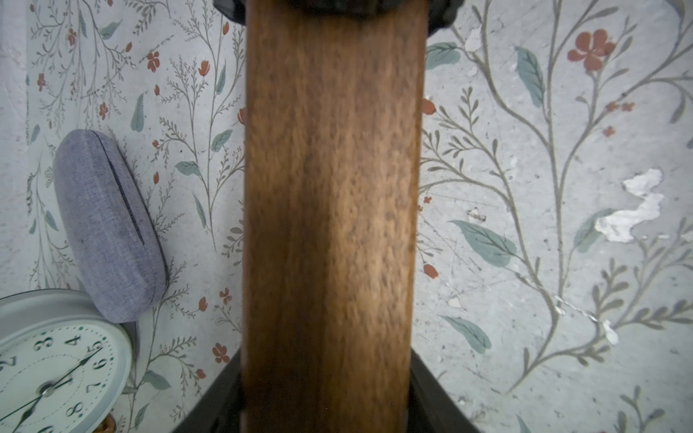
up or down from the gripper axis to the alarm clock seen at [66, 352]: down
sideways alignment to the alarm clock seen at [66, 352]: 18.7 centimetres left
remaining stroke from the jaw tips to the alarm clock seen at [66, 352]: 5.0 centimetres
